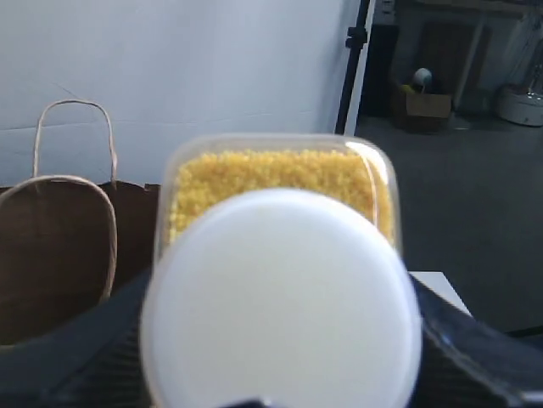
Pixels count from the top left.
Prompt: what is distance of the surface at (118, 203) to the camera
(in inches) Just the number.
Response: 16.3

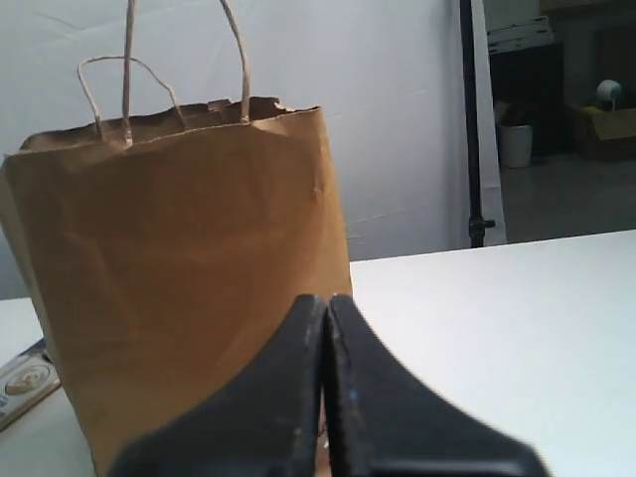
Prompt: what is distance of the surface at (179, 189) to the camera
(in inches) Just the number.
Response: 11.5

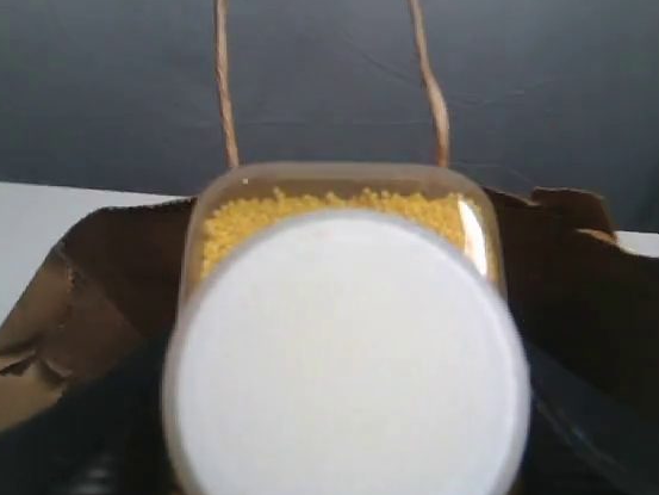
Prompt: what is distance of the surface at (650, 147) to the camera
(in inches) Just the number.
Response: 28.7

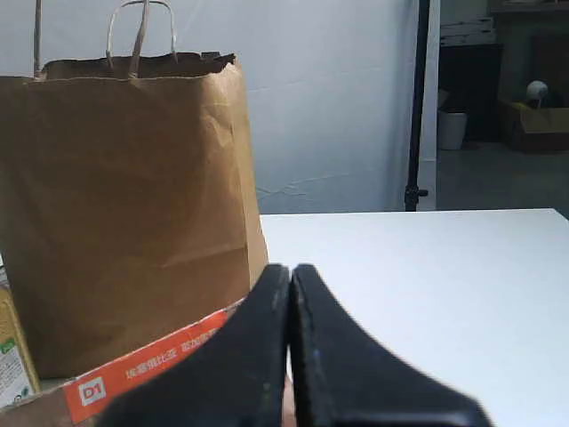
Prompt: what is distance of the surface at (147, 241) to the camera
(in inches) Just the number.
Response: 13.1

